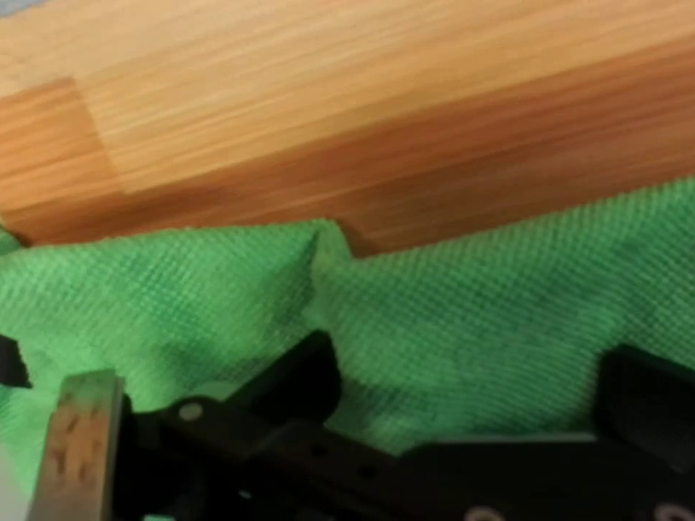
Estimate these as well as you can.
How much distance separates the camera from point (x=325, y=303)? Use m.
Answer:
Roughly 0.130 m from the viewpoint.
Which is further into the scene, point (x=18, y=238) or point (x=689, y=80)?
Answer:
It would be point (x=18, y=238).
how far is it point (x=202, y=279) to point (x=365, y=357)
Use m.
Answer:
My estimate is 0.046 m.
Point (x=365, y=357): less than 0.061 m from camera? (yes/no)
Answer:
no
